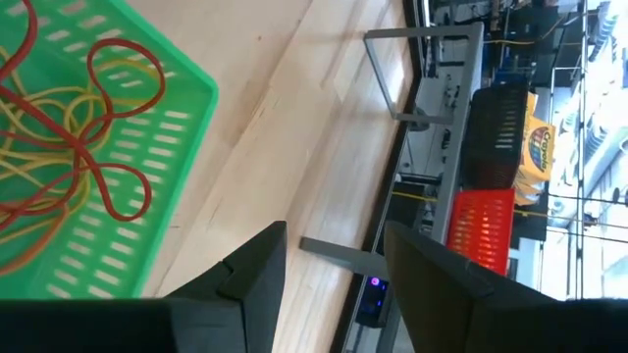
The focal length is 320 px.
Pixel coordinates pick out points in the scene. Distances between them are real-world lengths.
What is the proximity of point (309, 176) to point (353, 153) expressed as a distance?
0.131 m

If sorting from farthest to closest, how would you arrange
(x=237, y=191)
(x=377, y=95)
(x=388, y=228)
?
1. (x=377, y=95)
2. (x=237, y=191)
3. (x=388, y=228)

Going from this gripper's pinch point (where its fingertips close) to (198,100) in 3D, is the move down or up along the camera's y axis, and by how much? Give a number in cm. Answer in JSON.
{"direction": "up", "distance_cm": 5.9}

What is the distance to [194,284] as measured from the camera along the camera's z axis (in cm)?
6.4

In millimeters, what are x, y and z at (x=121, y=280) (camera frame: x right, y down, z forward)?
(-86, 45, 143)

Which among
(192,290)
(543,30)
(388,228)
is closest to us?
(192,290)

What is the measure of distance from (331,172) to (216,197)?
8.05 inches

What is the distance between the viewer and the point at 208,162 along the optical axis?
241mm

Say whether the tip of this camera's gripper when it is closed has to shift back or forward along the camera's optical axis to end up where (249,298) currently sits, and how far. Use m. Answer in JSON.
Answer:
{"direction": "back", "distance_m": 0.049}

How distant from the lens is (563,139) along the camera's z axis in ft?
10.456

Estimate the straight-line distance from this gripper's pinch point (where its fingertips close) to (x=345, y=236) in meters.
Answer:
0.404

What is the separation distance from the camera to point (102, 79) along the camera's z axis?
15.9cm

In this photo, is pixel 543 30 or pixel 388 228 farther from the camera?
pixel 543 30

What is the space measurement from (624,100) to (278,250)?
420.6 centimetres

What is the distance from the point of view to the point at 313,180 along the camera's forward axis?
38.7cm

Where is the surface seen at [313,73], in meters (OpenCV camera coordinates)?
(0.002, -0.119, 0.354)

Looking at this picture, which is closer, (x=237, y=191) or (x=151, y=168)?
(x=151, y=168)

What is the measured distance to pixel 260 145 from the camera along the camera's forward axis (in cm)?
29.2

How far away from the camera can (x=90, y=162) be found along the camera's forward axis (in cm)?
14.6

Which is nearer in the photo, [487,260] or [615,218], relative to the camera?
[487,260]

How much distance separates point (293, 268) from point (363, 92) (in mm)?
282

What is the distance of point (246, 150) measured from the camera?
27.7 centimetres

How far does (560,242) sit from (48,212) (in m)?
3.709

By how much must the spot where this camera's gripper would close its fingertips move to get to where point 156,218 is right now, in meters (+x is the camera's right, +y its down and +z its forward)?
(-0.083, -0.001, 0.039)

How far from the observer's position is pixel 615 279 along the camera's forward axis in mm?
2725

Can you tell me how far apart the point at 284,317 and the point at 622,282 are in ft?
11.897

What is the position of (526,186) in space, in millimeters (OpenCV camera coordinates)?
(261, 8, 384)
